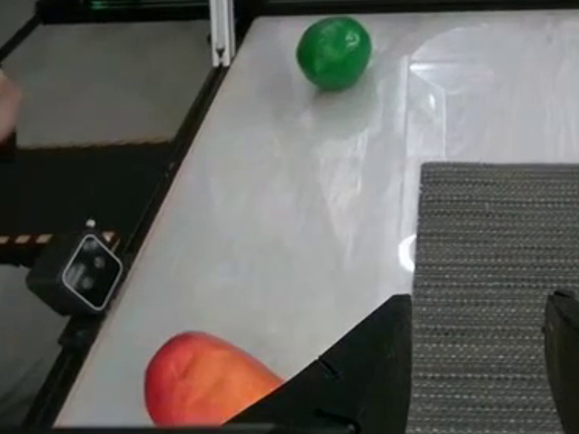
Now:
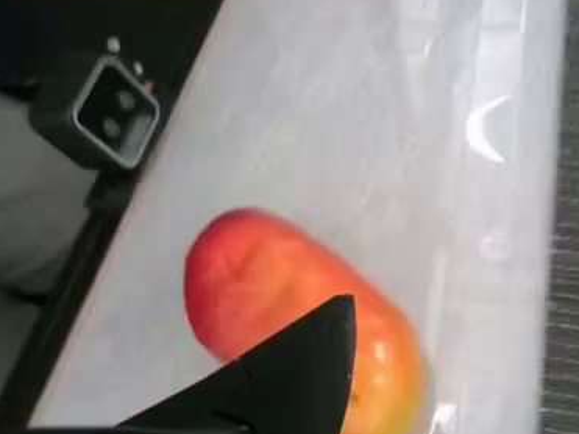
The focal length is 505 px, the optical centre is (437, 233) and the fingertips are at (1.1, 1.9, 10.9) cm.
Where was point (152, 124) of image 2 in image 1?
[116, 278]
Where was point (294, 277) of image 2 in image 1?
[224, 375]
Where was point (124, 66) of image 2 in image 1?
[98, 238]
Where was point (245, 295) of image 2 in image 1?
[189, 388]
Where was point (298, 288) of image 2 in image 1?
[227, 381]
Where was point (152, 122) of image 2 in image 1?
[116, 277]
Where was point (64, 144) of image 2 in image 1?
[50, 297]
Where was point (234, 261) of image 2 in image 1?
[182, 367]
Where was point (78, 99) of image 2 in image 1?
[66, 264]
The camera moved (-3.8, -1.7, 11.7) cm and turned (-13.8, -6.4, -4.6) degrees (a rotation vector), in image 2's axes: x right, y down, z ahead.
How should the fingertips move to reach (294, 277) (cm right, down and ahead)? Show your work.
Same point in image 1: (224, 375)
Lens distortion: small
Corrected for the turn = (224, 375) rotated by (13.8, 6.4, 4.6) degrees = (288, 233)
Shift in y = 233 - 277 = -44 px
Pixels from centre = 233 - 233 = 0 px
Depth = (focal length * move down - pixels from centre * move ahead) / shift = (505 * (-1.7) - 0 * 11.7) / (-44) = (-858.5 - 0) / (-44) = -858.5 / (-44) = 19.5 cm
Right of the camera = (x - centre x) * depth / focal length = (294 - 437) * 19.5 / 505 = -5.5 cm
Down from the camera = (y - centre y) * depth / focal length = (277 - 233) * 19.5 / 505 = 1.7 cm
From the fingertips = (right, down, depth) - fingertips = (-5.5, 1.7, 19.5) - (1.1, 1.9, 10.9) = (-6.6, -0.2, 8.6) cm
If I closed now, would that point be between the fingertips? no
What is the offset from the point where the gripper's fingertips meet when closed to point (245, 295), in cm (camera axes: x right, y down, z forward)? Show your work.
Same point in image 1: (189, 388)
Lens distortion: small
Corrected for the turn = (189, 388) rotated by (13.8, 6.4, 4.6) degrees = (258, 241)
Shift in y = 241 - 295 = -54 px
Pixels from centre = 241 - 233 = 8 px
Depth = (focal length * move down - pixels from centre * move ahead) / shift = (505 * (-1.7) - 8 * 11.7) / (-54) = (-858.5 - 93.6) / (-54) = -952.1 / (-54) = 17.6 cm
Right of the camera = (x - centre x) * depth / focal length = (245 - 437) * 17.6 / 505 = -6.7 cm
Down from the camera = (y - centre y) * depth / focal length = (295 - 233) * 17.6 / 505 = 2.2 cm
From the fingertips = (right, down, depth) - fingertips = (-6.7, 2.2, 17.6) - (1.1, 1.9, 10.9) = (-7.8, 0.3, 6.7) cm
If I closed now, would that point be between the fingertips? no
